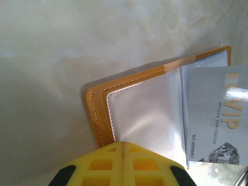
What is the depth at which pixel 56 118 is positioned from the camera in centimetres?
7.4

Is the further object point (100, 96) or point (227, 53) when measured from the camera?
point (227, 53)

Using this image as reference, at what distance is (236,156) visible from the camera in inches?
4.79

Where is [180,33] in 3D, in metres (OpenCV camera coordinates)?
(0.046, -0.047, 0.118)

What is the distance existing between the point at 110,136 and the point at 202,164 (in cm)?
13.4

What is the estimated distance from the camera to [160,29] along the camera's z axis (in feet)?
0.346

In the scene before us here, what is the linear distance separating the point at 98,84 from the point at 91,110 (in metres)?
0.015

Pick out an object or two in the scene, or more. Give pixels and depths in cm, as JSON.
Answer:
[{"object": "pale credit card", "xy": [217, 116], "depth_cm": 11.3}]

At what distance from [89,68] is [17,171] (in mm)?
58

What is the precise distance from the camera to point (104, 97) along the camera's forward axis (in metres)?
0.084

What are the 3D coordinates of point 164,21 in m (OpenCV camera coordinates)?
(0.030, -0.051, 0.106)

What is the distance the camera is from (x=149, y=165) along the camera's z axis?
7.2 cm

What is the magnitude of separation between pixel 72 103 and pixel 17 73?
27 millimetres

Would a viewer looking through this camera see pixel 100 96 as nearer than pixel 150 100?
Yes

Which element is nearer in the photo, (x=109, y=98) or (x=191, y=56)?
(x=109, y=98)

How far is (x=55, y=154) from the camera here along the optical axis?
7.6cm

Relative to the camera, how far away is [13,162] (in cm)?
6.6

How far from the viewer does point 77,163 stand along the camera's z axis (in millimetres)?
66
